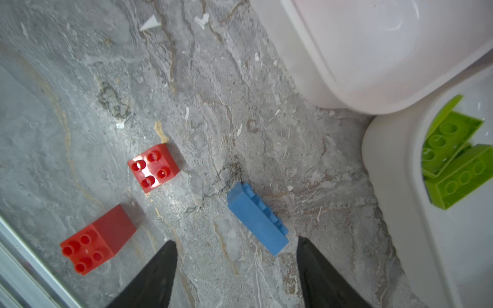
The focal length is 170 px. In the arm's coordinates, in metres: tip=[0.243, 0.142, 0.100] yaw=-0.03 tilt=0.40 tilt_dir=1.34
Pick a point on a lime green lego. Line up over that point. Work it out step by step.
Lime green lego: at (440, 141)
Going straight down, the gripper lands at: (232, 205)
Offset right in the image ≈ 0.200 m
Offset up in the image ≈ 0.056 m
Image right, in the arm's axes = (cos(yaw), sin(yaw)) = (cos(-0.03), sin(-0.03)) = (1.000, -0.030)
Image up, in the arm's axes = (-sin(yaw), cos(yaw)) = (0.030, 1.000)
Move = offset right * image right + offset up * image up = 0.200 * (1.000, -0.030) + 0.056 * (0.030, 1.000) = (0.202, 0.050) m
Target = tip + move = (0.243, 0.142) + (0.202, 0.050) = (0.445, 0.192) m
Length of the move = sqrt(0.202^2 + 0.050^2) = 0.208 m
Lined up before moving (within 0.02 m)? 0.208 >= 0.02, so no
